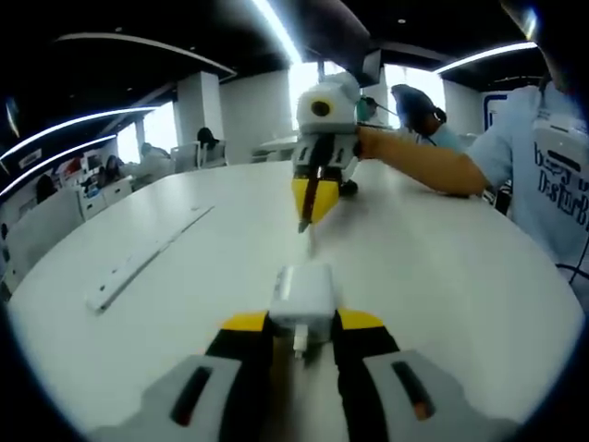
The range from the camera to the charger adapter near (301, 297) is 0.10 m.
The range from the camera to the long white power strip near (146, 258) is 0.20 m.
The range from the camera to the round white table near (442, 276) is 0.14 m.
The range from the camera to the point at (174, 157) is 1.80 m.
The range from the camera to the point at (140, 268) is 0.18 m.
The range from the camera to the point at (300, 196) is 0.21 m.
